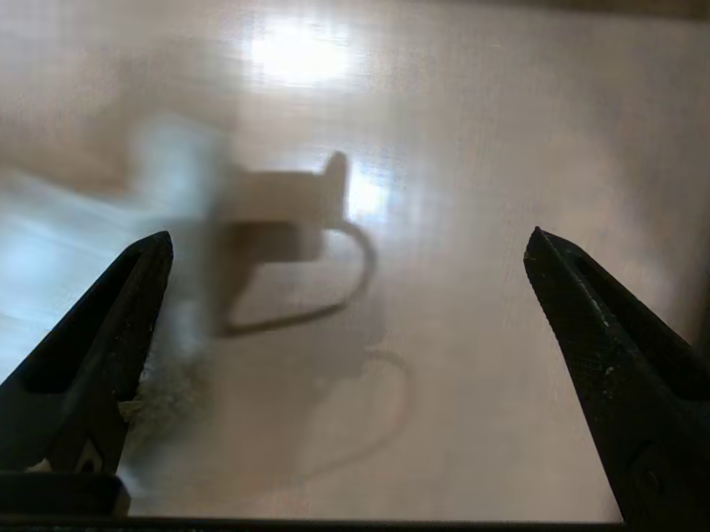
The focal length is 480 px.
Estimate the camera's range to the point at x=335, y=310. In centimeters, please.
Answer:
around 32.9 cm
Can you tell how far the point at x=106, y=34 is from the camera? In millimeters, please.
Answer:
around 265 mm
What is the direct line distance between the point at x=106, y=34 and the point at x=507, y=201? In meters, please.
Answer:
around 0.277 m
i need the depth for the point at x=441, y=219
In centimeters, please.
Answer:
around 33.2 cm
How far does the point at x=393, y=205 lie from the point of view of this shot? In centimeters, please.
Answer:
around 32.3 cm
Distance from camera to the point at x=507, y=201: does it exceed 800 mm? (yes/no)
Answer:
no
